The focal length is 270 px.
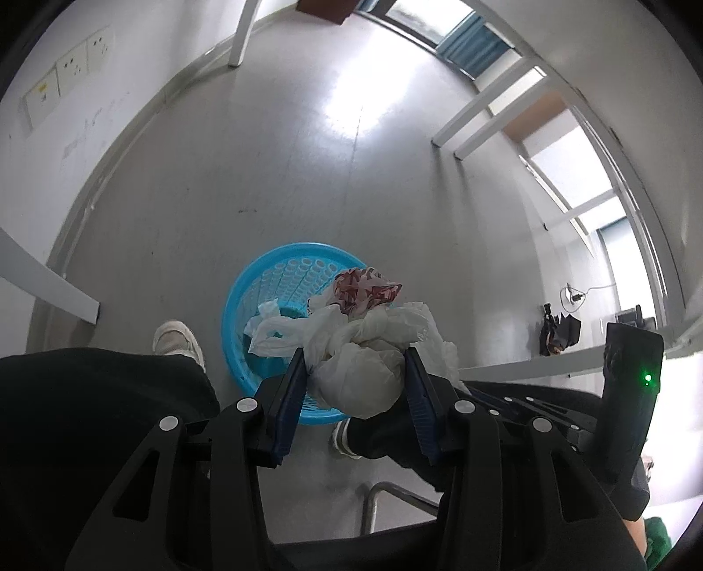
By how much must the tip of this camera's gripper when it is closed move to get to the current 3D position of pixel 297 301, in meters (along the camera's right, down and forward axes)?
(-0.125, -0.012, 0.454)

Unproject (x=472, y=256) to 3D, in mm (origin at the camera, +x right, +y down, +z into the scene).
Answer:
(469, -141, 1003)

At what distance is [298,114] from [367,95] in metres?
0.47

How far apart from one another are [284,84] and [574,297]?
87.77 inches

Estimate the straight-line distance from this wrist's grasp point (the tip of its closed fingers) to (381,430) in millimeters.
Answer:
388

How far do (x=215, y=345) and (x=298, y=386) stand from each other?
1.642 feet

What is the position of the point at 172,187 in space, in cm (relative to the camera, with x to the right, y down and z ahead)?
(-47.1, -26.9, 54.4)

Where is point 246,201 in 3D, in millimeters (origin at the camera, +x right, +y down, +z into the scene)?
(-281, -233, 635)

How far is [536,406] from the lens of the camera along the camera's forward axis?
0.538 ft

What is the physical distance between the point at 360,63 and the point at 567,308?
6.795 ft

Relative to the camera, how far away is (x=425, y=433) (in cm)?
7.7

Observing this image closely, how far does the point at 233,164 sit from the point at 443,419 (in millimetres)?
785

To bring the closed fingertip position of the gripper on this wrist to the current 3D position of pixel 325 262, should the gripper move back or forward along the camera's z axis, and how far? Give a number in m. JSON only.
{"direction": "forward", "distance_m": 0.305}

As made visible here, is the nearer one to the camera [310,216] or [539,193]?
[310,216]

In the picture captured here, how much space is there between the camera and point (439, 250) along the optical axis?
0.92 metres

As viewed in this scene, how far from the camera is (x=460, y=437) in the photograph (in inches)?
2.63

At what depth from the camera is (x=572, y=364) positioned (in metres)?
0.45

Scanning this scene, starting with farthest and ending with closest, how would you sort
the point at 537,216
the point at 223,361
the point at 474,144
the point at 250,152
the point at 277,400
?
the point at 537,216
the point at 474,144
the point at 250,152
the point at 223,361
the point at 277,400

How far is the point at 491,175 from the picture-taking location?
1.37m

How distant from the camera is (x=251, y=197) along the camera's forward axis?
646 mm

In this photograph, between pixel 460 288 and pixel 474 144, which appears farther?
pixel 474 144

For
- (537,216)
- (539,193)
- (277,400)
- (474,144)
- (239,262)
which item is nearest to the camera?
(277,400)

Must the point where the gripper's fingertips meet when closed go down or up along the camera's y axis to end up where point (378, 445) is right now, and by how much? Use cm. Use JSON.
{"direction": "down", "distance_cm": 25.2}

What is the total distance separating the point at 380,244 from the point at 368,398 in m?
0.72

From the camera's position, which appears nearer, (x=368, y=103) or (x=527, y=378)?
(x=527, y=378)

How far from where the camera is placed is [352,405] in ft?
0.34

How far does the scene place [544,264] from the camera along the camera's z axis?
1.40m
